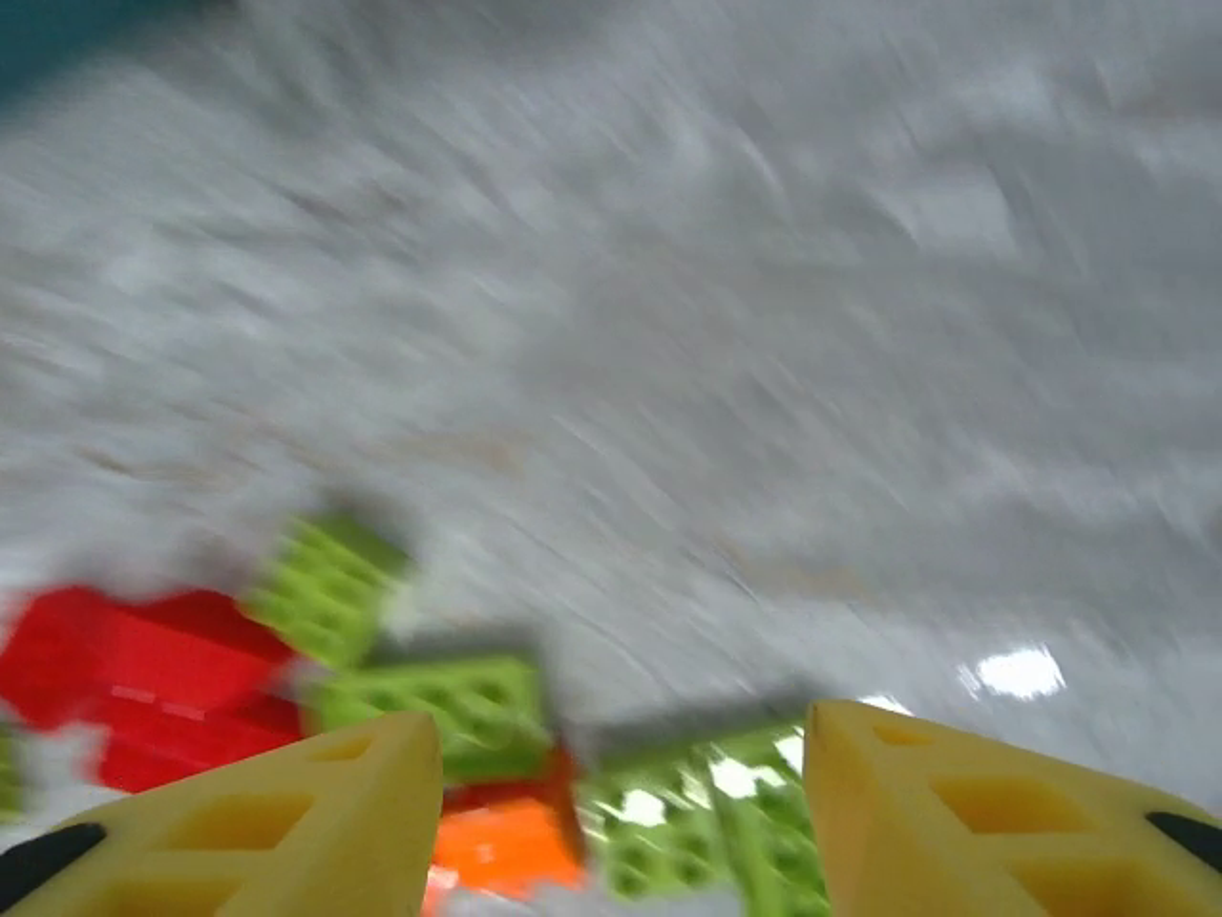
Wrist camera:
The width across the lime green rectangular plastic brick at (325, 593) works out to 0.032 m.
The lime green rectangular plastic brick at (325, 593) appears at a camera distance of 0.198 m.
